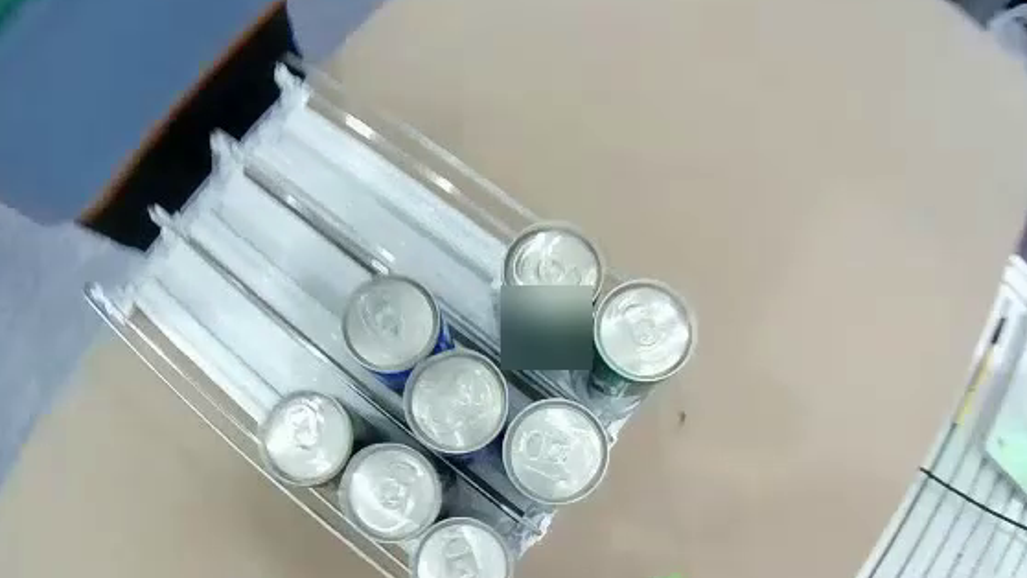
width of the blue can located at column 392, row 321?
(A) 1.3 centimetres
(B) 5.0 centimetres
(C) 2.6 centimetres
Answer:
B
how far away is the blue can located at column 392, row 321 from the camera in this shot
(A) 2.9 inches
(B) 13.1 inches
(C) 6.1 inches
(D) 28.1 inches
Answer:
B
